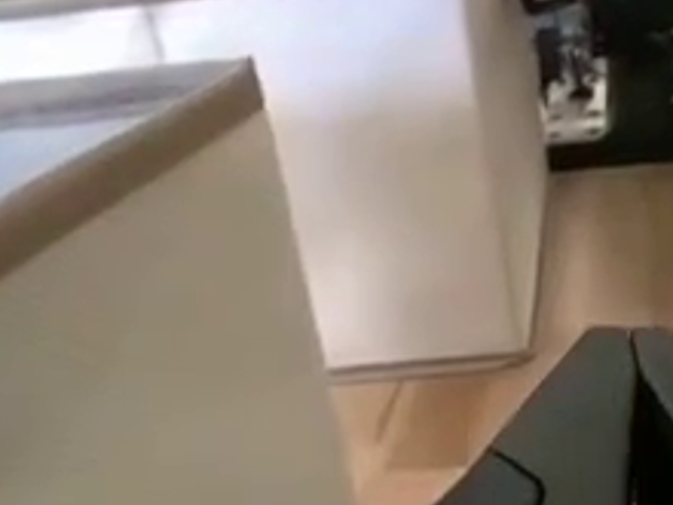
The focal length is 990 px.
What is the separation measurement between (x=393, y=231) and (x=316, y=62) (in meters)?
0.089

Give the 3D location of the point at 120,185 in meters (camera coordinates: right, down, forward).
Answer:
(-0.032, -0.011, 0.163)

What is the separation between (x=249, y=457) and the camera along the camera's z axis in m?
0.202

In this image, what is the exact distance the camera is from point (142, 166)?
16.8cm

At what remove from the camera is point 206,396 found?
18.8cm

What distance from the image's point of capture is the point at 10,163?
0.778 ft

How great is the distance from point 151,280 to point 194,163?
0.025m

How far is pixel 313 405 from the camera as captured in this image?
237 millimetres

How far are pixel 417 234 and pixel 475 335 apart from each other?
0.062 meters

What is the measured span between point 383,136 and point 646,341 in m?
0.370

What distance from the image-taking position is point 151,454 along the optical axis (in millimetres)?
169

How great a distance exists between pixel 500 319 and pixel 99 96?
306 mm

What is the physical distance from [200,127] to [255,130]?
22 mm

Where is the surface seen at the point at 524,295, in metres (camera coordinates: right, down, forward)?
(0.099, 0.023, 0.512)

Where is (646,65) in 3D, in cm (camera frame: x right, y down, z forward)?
(23.1, -14.0, 70.9)

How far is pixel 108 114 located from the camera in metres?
0.224

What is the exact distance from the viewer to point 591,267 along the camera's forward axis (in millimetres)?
582

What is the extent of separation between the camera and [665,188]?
0.674 meters
